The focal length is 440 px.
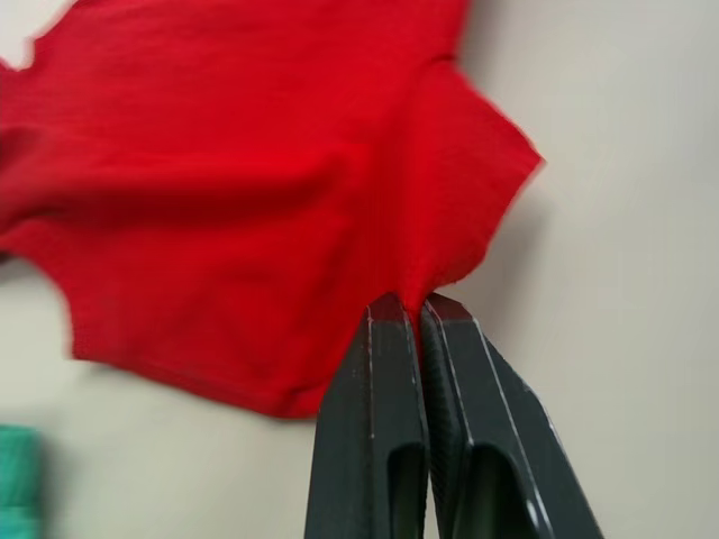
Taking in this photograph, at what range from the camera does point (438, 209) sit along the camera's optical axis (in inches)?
4.06

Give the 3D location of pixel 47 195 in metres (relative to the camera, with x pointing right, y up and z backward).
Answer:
(-0.152, 0.036, -0.213)

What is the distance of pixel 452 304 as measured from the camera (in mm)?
81

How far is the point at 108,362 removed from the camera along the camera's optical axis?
18.2 cm

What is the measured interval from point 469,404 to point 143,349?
0.154 meters

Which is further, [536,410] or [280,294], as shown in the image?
[280,294]

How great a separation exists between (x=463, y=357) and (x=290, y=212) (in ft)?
0.393

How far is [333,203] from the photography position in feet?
0.555

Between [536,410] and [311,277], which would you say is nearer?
[536,410]

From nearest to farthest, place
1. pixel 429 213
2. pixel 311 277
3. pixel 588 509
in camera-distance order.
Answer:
pixel 588 509, pixel 429 213, pixel 311 277

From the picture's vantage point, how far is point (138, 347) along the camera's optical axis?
17.7 cm

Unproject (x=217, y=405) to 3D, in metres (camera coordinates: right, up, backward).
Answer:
(-0.052, -0.050, -0.160)

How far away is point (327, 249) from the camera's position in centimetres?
16.2

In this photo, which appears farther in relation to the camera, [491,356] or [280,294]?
[280,294]

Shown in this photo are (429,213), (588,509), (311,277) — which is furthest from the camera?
(311,277)

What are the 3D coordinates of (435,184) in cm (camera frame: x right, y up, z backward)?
(1.9, 2.1, -10.9)

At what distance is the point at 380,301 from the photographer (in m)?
0.084

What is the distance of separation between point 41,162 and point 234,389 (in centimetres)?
16.8

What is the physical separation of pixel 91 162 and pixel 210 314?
114 mm

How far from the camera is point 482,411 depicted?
2.38 inches

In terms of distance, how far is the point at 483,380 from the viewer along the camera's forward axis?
6.5cm

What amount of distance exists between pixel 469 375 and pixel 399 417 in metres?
0.013

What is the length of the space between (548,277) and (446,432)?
10.3 centimetres
